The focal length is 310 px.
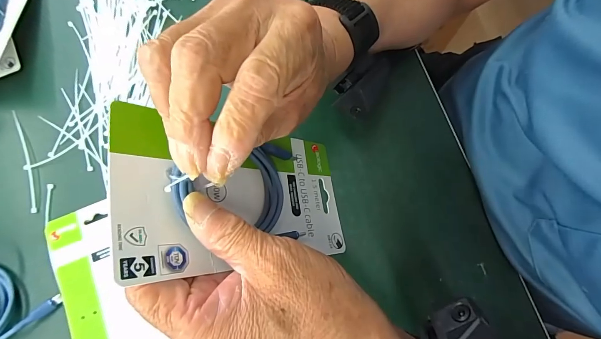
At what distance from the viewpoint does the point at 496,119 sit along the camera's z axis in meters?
0.283

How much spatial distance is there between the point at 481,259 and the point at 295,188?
0.189 m

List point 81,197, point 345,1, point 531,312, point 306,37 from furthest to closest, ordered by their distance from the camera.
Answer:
point 81,197
point 531,312
point 345,1
point 306,37

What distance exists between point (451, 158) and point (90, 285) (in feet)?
1.201

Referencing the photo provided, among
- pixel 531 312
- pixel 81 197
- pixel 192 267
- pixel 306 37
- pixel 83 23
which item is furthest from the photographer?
pixel 83 23

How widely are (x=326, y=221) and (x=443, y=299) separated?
0.130 m

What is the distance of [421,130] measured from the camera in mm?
319

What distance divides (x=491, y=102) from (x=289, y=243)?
0.247 m

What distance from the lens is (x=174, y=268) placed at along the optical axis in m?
0.166

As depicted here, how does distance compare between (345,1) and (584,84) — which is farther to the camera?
(345,1)

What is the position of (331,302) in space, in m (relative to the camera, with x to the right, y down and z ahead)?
(0.016, 0.068, 0.158)

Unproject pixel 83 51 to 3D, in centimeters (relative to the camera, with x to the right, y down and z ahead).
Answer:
(-24.1, -13.0, 34.5)

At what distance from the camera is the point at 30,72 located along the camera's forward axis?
1.120 feet

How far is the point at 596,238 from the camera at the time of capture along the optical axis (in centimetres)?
18.5

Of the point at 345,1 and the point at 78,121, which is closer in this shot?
the point at 345,1

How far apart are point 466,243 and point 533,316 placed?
0.076 meters

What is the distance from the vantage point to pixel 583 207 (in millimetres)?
193

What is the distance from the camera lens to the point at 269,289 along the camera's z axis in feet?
0.509

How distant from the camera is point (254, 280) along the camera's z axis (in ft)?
0.521

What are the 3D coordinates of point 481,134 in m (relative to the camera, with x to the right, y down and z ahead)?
(0.173, -0.033, 0.297)

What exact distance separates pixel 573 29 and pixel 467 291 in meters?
0.218

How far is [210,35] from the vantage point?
130mm

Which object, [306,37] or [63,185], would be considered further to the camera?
[63,185]
